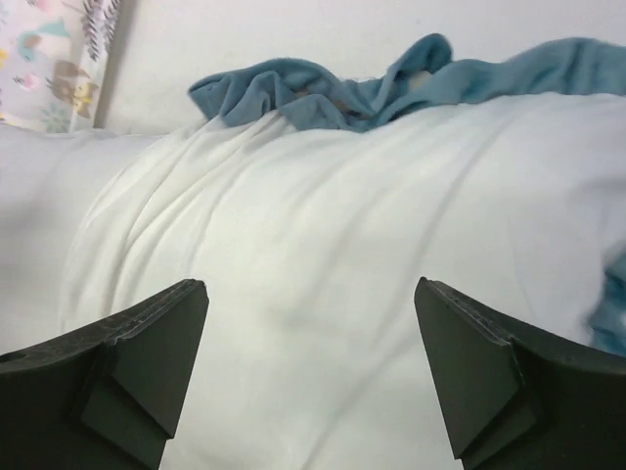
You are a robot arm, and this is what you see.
pixel column 131, row 114 or pixel column 558, row 24 in front: pixel column 558, row 24
pixel column 139, row 17/pixel column 447, row 362 closer to camera: pixel column 447, row 362
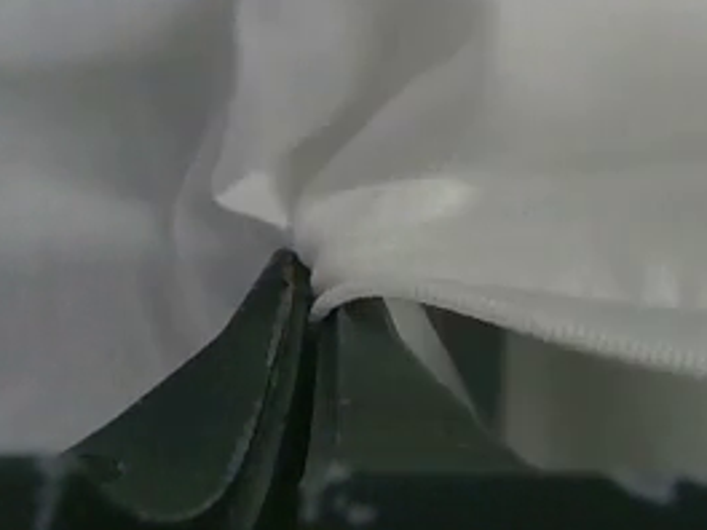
pixel column 212, row 483 or pixel column 44, row 140 in front: pixel column 212, row 483
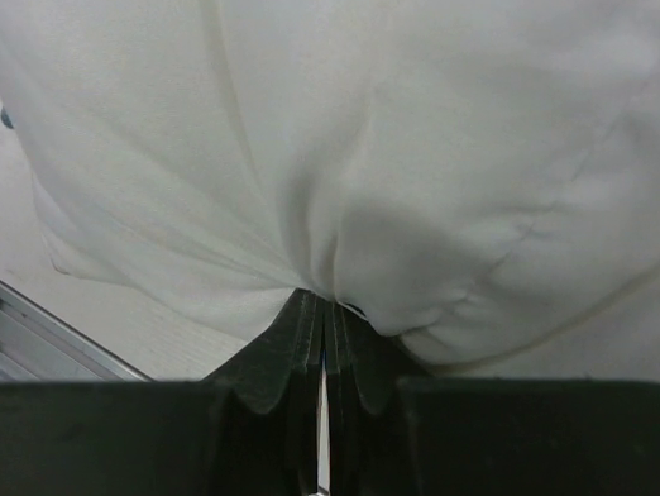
pixel column 125, row 375 or pixel column 154, row 480 in front: pixel column 154, row 480
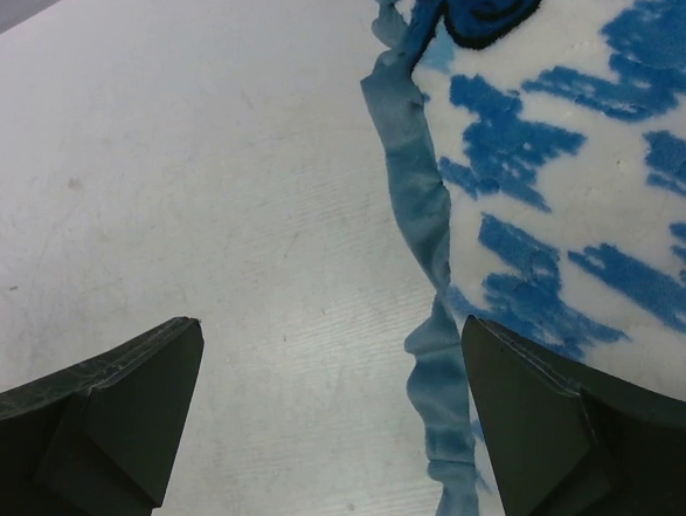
pixel column 57, row 22 or pixel column 637, row 301 in front: pixel column 637, row 301
